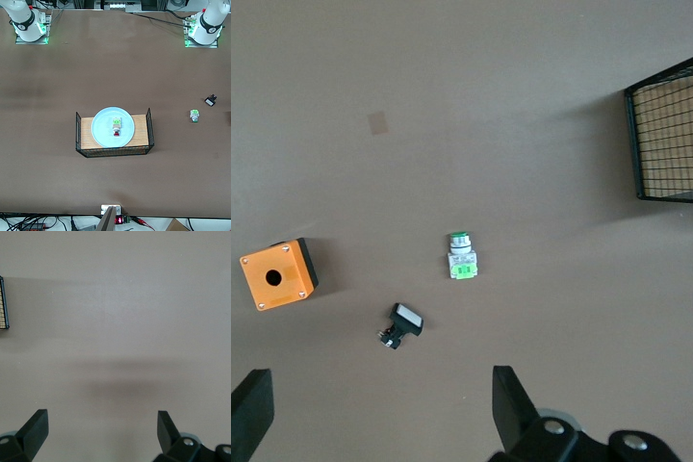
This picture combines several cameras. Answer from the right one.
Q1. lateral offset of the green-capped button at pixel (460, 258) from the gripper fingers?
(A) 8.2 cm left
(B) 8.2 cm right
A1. B

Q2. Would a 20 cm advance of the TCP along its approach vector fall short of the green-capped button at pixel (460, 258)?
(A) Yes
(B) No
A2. A

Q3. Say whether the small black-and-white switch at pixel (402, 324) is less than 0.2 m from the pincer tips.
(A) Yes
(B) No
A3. B

